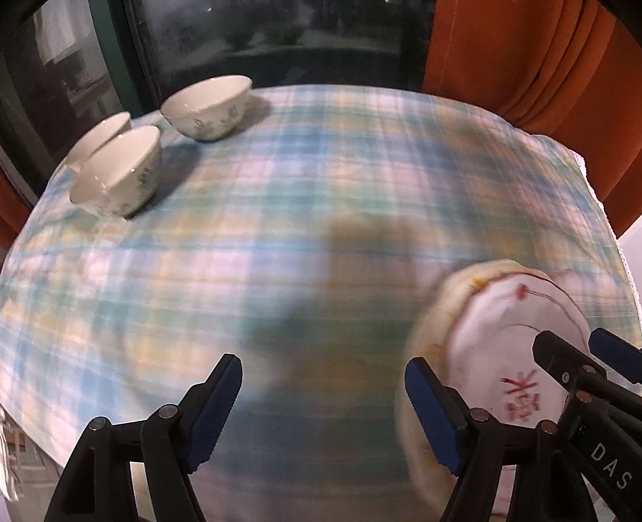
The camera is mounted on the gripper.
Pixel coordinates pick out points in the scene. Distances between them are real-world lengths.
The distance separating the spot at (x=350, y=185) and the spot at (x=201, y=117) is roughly 7.5 in.
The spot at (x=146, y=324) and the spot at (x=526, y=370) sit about 12.2 in from each other.
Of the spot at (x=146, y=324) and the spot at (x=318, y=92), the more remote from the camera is the spot at (x=318, y=92).
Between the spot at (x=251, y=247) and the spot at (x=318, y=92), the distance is 12.2 in.
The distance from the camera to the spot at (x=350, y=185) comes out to 10.5 in.
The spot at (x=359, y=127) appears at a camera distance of 13.0 in.
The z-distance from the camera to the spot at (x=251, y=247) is 8.9 in.
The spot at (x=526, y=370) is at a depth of 5.7 in.
